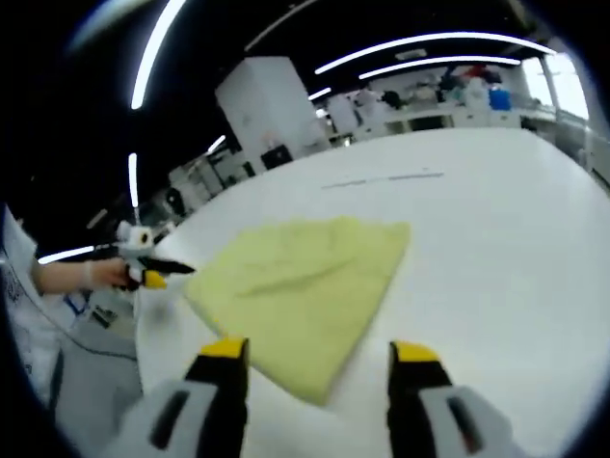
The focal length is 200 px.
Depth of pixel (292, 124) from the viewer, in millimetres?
The depth is 2732 millimetres.
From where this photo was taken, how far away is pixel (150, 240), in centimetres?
Roughly 35.4 centimetres from the viewpoint.
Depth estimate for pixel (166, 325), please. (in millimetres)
That's 270 millimetres.
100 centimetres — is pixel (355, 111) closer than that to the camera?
no
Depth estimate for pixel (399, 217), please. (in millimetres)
Somewhere near 257 millimetres.
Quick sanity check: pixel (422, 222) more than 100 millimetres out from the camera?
yes
